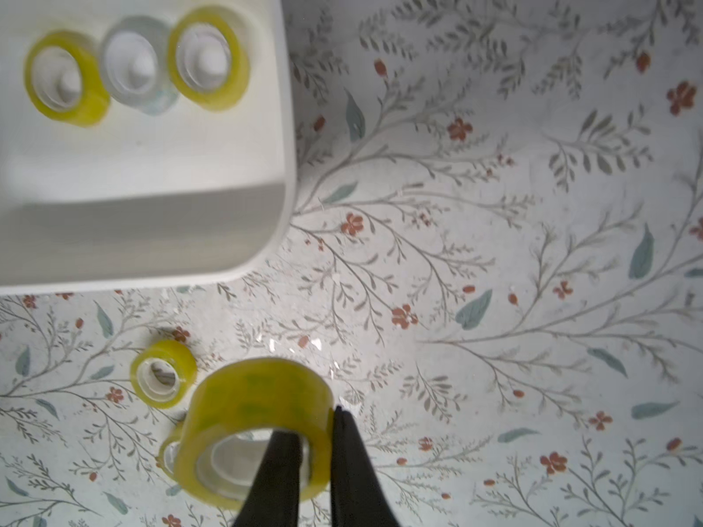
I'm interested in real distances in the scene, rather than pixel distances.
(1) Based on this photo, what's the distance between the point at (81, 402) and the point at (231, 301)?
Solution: 0.177 m.
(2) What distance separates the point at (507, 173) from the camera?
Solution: 0.209 m.
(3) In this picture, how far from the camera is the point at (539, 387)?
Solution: 0.243 m.
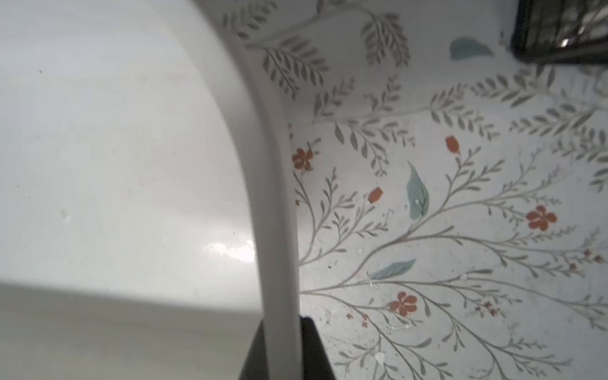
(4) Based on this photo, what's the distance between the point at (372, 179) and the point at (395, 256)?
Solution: 0.049 m.
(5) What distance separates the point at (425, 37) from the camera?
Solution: 0.165 m.
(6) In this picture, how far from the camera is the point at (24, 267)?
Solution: 0.152 m.
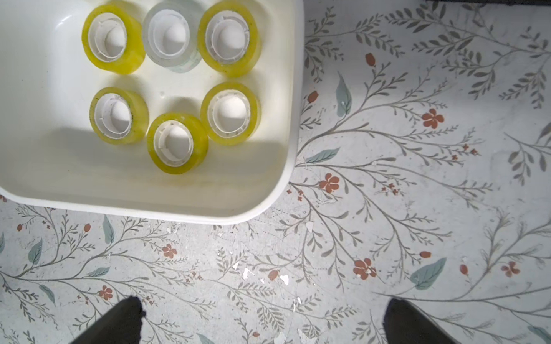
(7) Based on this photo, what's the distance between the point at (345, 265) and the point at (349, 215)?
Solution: 0.043 m.
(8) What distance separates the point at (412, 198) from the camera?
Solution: 0.216 m.
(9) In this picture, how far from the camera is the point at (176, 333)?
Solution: 0.264 m.
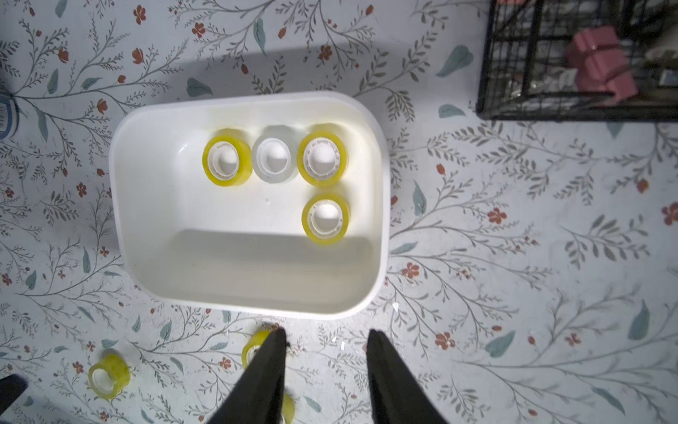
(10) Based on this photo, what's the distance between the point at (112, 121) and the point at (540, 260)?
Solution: 0.478 m.
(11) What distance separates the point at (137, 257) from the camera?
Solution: 0.231 m.
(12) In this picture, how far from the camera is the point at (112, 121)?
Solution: 0.282 m.
